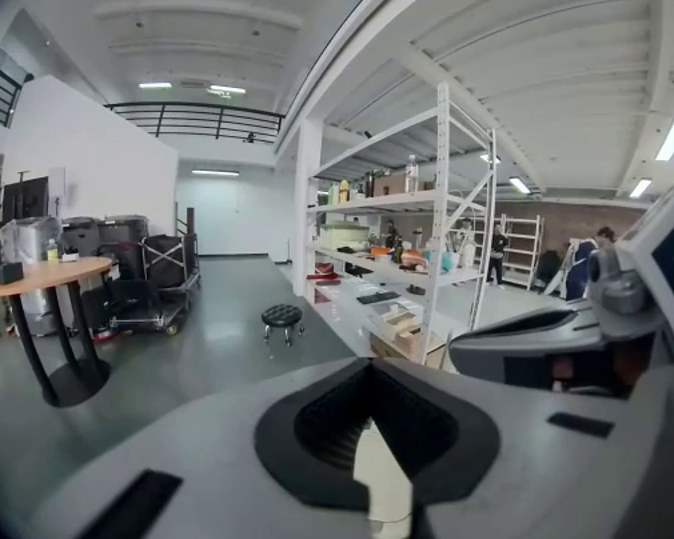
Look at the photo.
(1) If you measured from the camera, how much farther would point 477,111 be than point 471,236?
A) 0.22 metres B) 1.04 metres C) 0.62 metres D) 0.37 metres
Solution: D) 0.37 metres
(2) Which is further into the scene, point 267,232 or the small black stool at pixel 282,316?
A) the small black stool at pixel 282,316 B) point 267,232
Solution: B) point 267,232
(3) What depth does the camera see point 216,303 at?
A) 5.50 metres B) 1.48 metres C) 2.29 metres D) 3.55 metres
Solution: C) 2.29 metres
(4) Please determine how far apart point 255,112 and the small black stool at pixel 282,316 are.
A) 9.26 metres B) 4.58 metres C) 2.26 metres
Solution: B) 4.58 metres
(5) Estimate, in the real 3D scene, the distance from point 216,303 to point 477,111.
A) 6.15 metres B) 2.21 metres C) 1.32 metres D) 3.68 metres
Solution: D) 3.68 metres
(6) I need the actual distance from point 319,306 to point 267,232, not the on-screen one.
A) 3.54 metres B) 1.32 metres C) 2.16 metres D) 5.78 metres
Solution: A) 3.54 metres
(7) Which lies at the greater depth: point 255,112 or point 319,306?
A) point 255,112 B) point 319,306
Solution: A) point 255,112
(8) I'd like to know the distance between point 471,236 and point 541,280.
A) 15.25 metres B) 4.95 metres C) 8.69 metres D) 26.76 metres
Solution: B) 4.95 metres
